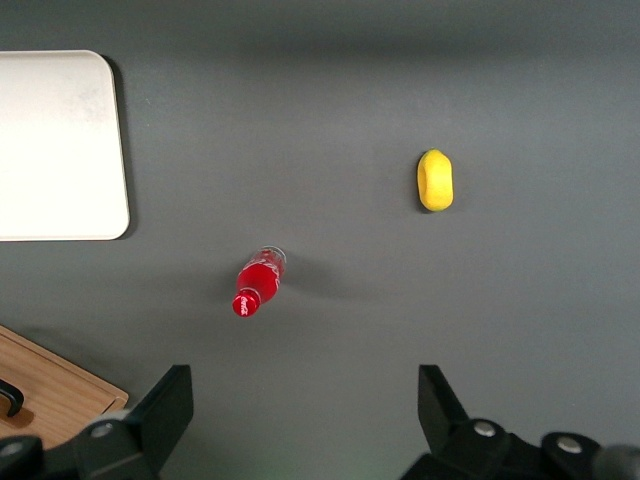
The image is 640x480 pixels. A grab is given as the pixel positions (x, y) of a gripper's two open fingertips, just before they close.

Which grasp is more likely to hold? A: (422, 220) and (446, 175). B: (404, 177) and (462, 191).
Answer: B

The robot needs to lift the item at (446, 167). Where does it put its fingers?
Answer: [[411, 172], [456, 189]]

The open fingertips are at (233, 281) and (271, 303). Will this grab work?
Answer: Yes

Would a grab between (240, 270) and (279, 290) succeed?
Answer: No

